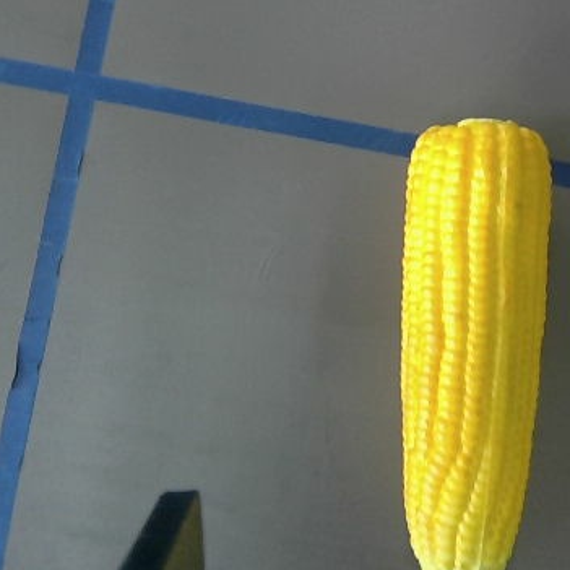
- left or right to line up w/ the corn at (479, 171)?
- right
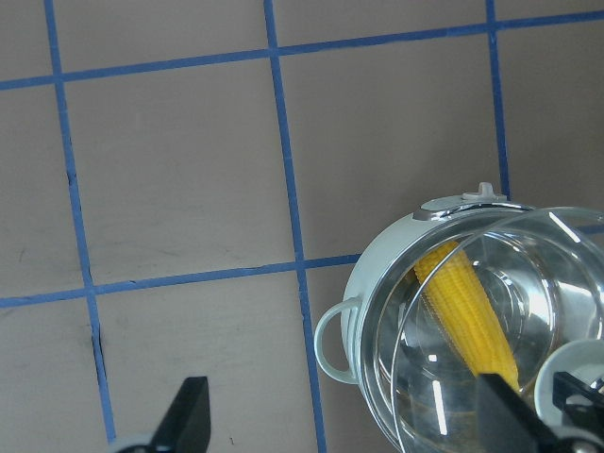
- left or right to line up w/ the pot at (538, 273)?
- right
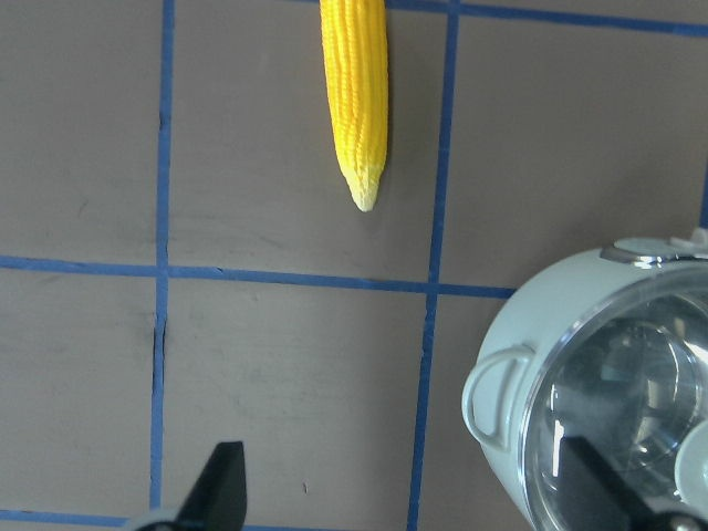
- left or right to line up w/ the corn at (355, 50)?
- left
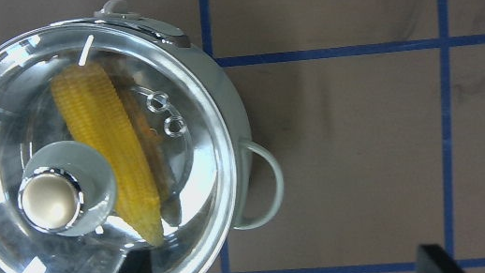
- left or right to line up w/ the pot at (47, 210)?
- left
